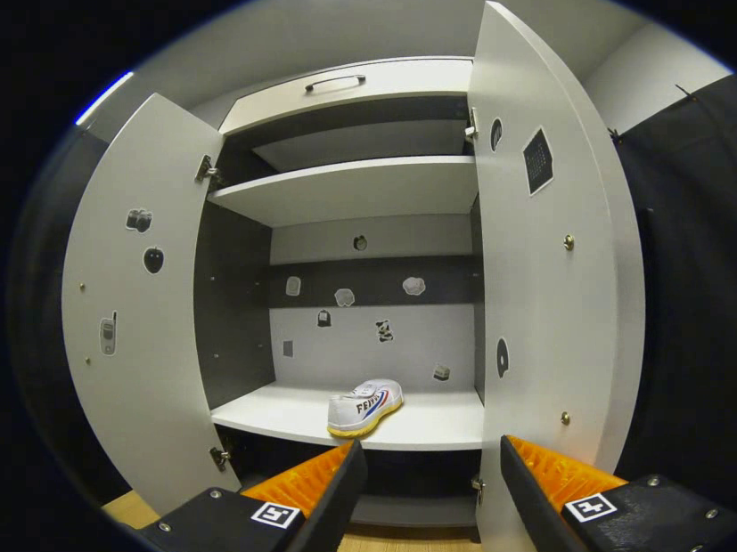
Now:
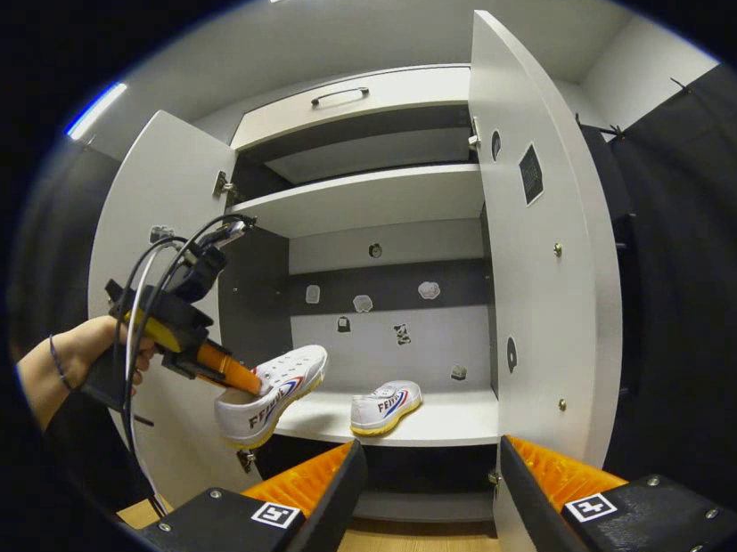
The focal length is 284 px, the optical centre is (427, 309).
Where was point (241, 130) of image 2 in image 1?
[232, 114]
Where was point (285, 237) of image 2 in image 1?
[268, 226]
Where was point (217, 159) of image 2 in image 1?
[204, 143]
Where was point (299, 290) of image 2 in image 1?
[279, 282]
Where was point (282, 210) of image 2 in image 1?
[266, 197]
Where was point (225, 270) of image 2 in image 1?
[203, 257]
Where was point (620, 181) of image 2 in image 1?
hidden
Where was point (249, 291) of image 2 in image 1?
[226, 281]
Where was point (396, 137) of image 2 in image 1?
[389, 127]
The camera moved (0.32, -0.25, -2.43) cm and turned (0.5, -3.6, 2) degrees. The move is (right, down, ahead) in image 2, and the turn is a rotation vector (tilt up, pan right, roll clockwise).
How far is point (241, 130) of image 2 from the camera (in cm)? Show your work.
Same point in image 1: (232, 114)
Lens distortion: too large to triangulate
Estimated depth ≈ 39.5 cm
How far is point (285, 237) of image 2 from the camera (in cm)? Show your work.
Same point in image 1: (268, 226)
Lens distortion: too large to triangulate
Estimated depth ≈ 66.7 cm
